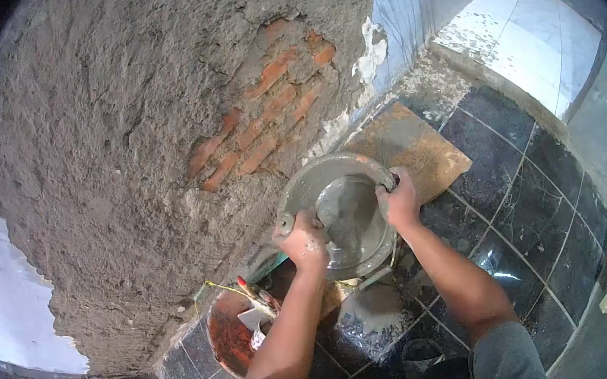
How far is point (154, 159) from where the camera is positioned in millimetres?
382

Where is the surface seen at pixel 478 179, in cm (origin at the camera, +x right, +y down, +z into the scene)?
(52.6, -4.0, 54.9)

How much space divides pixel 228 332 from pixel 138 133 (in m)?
0.587

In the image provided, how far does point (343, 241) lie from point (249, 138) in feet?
1.078

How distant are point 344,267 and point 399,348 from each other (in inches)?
12.89

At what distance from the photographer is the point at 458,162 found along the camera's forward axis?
0.583m

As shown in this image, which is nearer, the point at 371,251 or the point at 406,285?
the point at 371,251

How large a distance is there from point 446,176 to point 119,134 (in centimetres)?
79.2

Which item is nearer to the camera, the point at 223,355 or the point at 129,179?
the point at 129,179

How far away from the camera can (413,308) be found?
0.516m

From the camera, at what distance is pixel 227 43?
349 mm

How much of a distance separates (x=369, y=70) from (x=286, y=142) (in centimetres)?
35.0

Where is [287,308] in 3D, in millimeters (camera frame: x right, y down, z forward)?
(-26, 189, 332)

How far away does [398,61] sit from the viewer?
0.698 metres

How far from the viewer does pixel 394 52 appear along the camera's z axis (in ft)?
2.134

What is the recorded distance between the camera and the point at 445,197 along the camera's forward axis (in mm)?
580

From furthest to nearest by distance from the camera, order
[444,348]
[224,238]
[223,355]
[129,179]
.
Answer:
[224,238] → [223,355] → [444,348] → [129,179]

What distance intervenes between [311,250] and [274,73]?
1.276 feet

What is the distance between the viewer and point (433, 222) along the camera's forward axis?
57.6 centimetres

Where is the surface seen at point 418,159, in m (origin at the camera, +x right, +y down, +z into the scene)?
(0.357, -0.098, 0.651)

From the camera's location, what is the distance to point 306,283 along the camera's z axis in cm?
34.3

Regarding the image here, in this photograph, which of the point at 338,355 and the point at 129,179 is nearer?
the point at 129,179

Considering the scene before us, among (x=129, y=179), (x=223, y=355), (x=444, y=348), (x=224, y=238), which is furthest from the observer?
(x=224, y=238)
